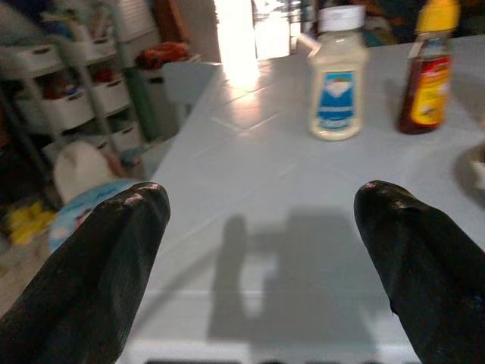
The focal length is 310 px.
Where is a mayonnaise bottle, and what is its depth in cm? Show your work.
Pixel: (339, 61)
Opposite edges: (313, 72), (362, 72)
Apparent span = 362 − 313 = 49 px
Physical span ≈ 5.1 cm
Distance from the camera = focal length × physical span / apparent span = 310 × 5.1 / 49 = 32.3 cm
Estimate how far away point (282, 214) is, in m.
0.266
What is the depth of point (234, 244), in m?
0.242
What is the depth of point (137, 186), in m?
0.093
